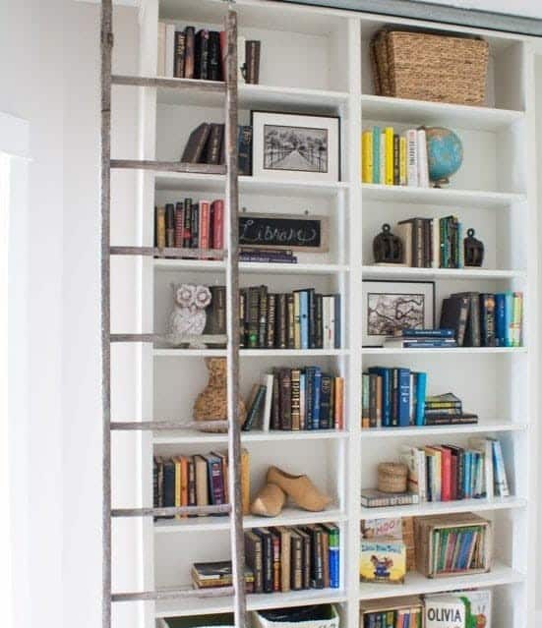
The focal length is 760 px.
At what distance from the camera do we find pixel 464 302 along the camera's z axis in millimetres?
3053

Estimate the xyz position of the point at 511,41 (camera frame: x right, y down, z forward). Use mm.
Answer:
(988, -1122, 3109)

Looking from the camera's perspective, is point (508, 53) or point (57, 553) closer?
point (57, 553)

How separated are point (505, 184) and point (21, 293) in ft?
6.63

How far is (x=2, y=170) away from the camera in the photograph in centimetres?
263

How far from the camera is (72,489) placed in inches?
108

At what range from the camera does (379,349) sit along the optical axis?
2.86 meters

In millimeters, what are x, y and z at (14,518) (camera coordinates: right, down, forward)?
(-893, 712, 2627)

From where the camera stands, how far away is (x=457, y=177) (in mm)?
3254

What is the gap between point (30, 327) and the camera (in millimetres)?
2680

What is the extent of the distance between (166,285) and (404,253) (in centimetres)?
95

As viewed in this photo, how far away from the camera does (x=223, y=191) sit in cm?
291

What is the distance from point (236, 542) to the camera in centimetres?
243

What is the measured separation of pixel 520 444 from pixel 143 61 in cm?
208

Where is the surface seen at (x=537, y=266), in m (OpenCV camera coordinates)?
(1.09, -0.19, 3.08)

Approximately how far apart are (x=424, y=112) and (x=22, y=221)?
1603 mm

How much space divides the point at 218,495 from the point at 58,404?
26.1 inches

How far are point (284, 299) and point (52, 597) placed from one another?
1.36m

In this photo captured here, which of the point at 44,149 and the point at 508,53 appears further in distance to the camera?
the point at 508,53

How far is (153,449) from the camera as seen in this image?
282 cm
